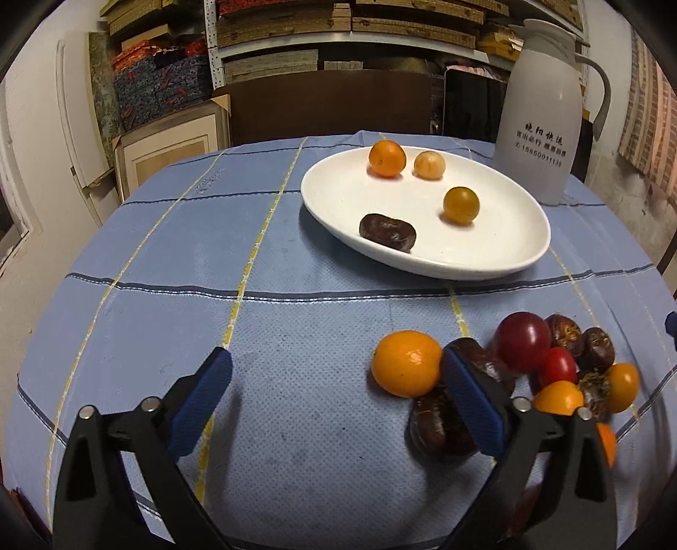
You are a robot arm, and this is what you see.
Tell me how far it is between point x=215, y=399 and point x=163, y=199. I need it in mm. A rough figure will do. Format: JSON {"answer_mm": 353}
how much behind point x=359, y=384 is point x=366, y=258
I need it in mm. A rough figure will do. Format: JSON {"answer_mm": 73}
How far from the camera would you say point x=500, y=171 is? I need it in mm. A rough figure will do. Format: JSON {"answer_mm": 326}
Where along the depth axis is point x=238, y=371, counting from the camera? I need it in mm. A rough figure will do. Format: JSON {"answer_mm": 144}
